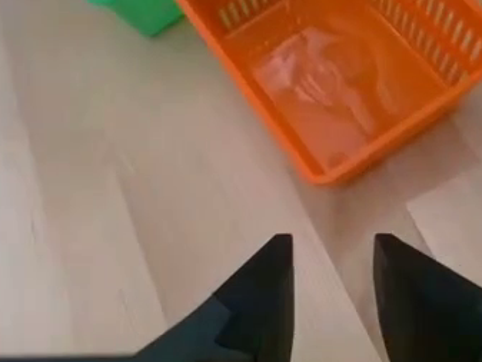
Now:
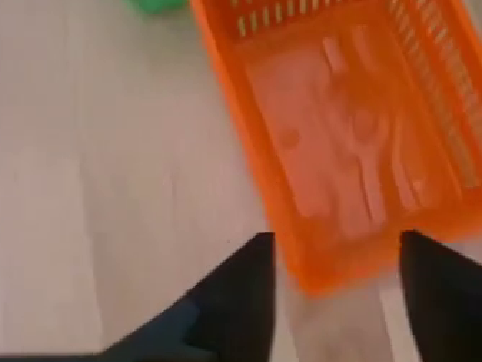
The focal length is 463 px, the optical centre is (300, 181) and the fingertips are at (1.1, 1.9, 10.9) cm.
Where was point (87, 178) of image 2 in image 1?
[126, 180]
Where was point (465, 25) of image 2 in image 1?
out of view
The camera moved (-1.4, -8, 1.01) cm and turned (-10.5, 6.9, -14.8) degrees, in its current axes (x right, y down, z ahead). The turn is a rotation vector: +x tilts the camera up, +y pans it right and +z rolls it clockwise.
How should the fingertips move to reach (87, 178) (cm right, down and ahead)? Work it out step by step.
In image 1: (126, 180)
Lens distortion: small
Without the rotation = (126, 180) rotated by (10.5, -6.9, 14.8) degrees = (72, 36)
Parallax in y = 36 − 178 = -142 px
Pixels from centre = 36 − 181 = -145 px
Depth = (focal length × move down − pixels from centre × move ahead) / parallax = (463 × (-8) − (-145) × 1.01) / (-142) = (-3704 − (-146.45)) / (-142) = -3557.55 / (-142) = 25.1 cm
Right of the camera = (x − centre x) × depth / focal length = (87 − 300) × 25.1 / 463 = -11.5 cm
Down from the camera = (y − centre y) × depth / focal length = (178 − 181) × 25.1 / 463 = -0.2 cm
Offset = (right, down, depth) − fingertips = (-11.5, -0.2, 25.1) − (1.1, 1.9, 10.9) = (-12.6, -2.1, 14.2) cm
If I closed now, would that point be between the fingertips? no
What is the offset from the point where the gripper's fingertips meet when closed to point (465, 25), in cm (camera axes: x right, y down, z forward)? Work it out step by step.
In image 1: out of view, so can't triangulate
Estimated depth ≈ 19.9 cm
Right of the camera = (x − centre x) × depth / focal length = (465 − 300) × 19.9 / 463 = 7.1 cm
Down from the camera = (y − centre y) × depth / focal length = (25 − 181) × 19.9 / 463 = -6.7 cm
Offset = (right, down, depth) − fingertips = (7.1, -6.7, 19.9) − (1.1, 1.9, 10.9) = (6.0, -8.6, 9.0) cm
If I closed now, would that point be between the fingertips? no
